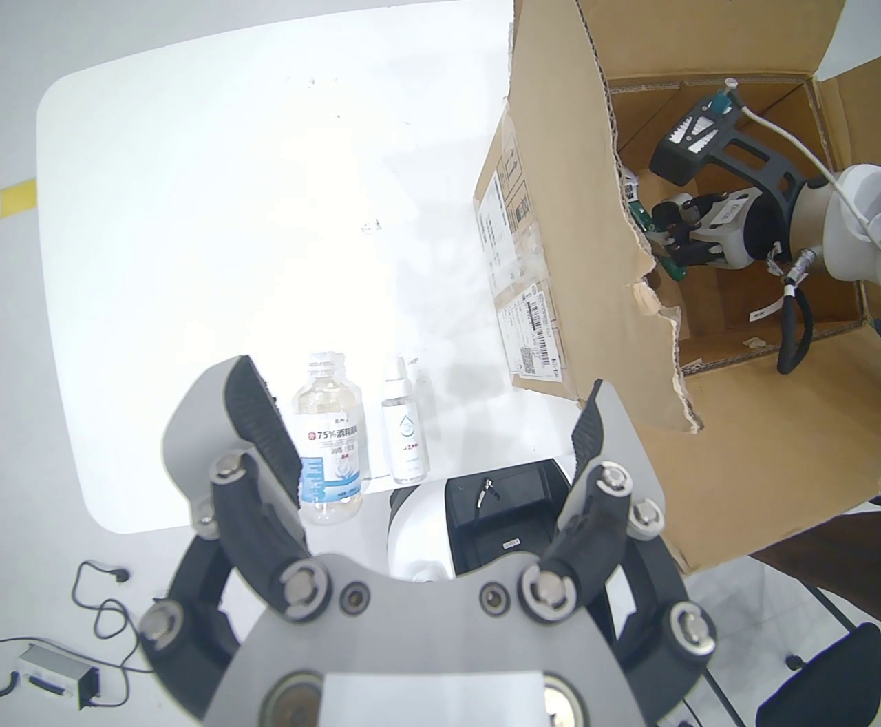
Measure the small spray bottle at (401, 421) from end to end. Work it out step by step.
Physical size ≈ 14.4 cm
Opposite edges: (391, 359), (413, 484)
Size in the image = √((413 − 391)² + (484 − 359)²) = 127 px
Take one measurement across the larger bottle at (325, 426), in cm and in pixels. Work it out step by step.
Physical size ≈ 18.5 cm
Opposite edges: (323, 353), (328, 524)
Size in the image = √((328 − 323)² + (524 − 353)²) = 171 px
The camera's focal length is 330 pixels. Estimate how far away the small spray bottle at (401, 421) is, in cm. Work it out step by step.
Depth = focal length × physical size ÷ size in the image = 330 × 14.4 ÷ 127 = 37.4 cm
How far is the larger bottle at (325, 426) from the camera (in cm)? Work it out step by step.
Depth = focal length × physical size ÷ size in the image = 330 × 18.5 ÷ 171 = 35.7 cm
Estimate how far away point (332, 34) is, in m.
0.381
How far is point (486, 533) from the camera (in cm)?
78.6
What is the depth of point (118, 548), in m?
0.938
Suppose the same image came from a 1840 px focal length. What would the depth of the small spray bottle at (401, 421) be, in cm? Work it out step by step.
Depth = focal length × physical size ÷ size in the image = 1840 × 14.4 ÷ 127 = 208.6 cm
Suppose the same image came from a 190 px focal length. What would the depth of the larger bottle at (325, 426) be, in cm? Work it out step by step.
Depth = focal length × physical size ÷ size in the image = 190 × 18.5 ÷ 171 = 20.6 cm
